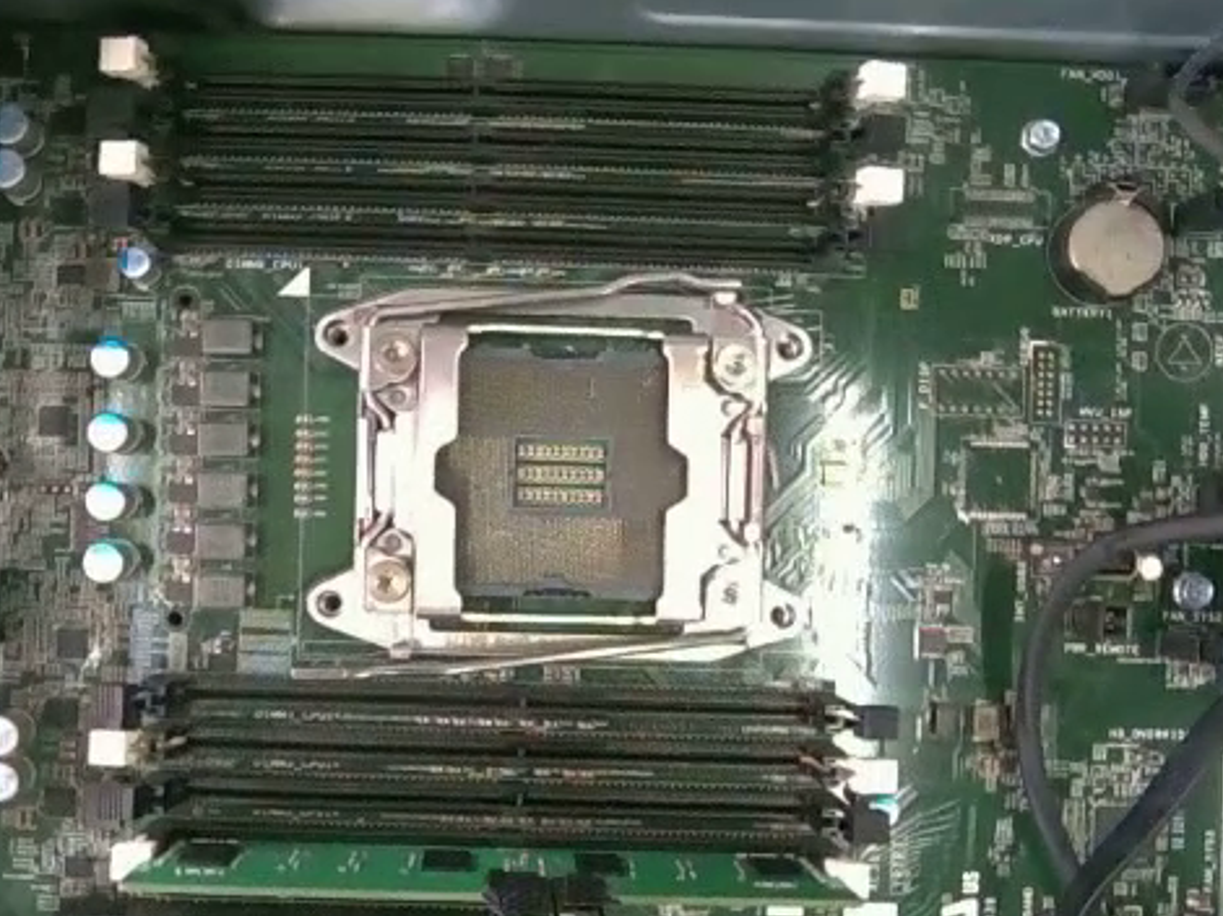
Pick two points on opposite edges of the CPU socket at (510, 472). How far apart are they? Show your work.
Real size ≈ 8.4 cm
Edge pixels: (357, 472), (763, 472)
Size in pixels = 763 − 357 = 406 px
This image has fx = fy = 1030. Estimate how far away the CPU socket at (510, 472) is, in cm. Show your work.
Distance = focal length × real size / size in pixels = 1030 × 8.4 / 406 = 21.3 cm
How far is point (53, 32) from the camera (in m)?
0.216
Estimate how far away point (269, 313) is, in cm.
21.6
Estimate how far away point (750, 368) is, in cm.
21.1
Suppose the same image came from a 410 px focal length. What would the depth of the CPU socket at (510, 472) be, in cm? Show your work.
Distance = focal length × real size / size in pixels = 410 × 8.4 / 406 = 8.5 cm
